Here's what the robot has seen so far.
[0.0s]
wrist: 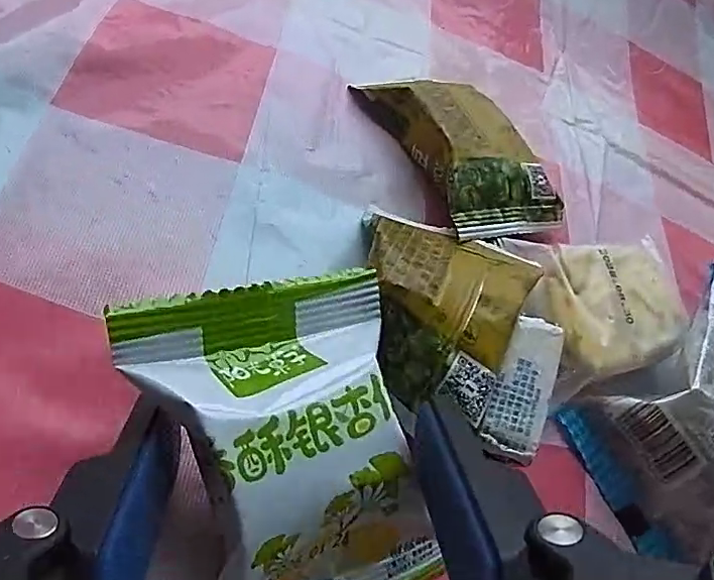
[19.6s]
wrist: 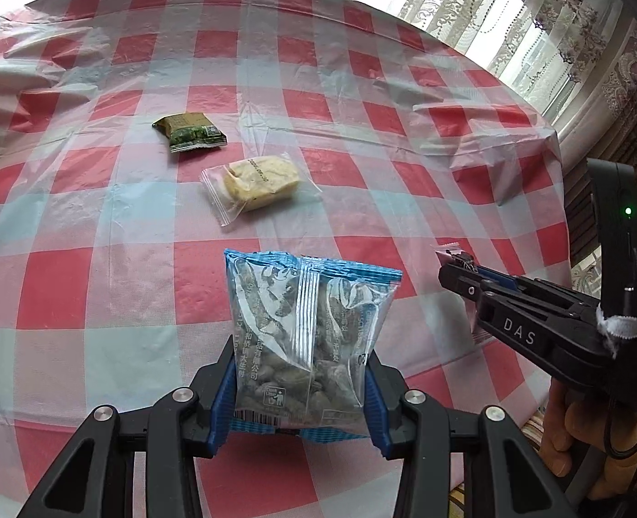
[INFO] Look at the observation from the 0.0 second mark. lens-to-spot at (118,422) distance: 4.8 inches
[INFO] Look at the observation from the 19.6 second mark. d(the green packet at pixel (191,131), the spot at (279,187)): 3.8 inches
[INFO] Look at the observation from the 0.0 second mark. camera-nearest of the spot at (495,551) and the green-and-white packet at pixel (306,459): The spot at (495,551)
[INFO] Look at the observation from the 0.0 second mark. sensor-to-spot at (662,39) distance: 11.6 inches
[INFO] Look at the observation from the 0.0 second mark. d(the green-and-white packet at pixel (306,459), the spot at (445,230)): 3.6 inches
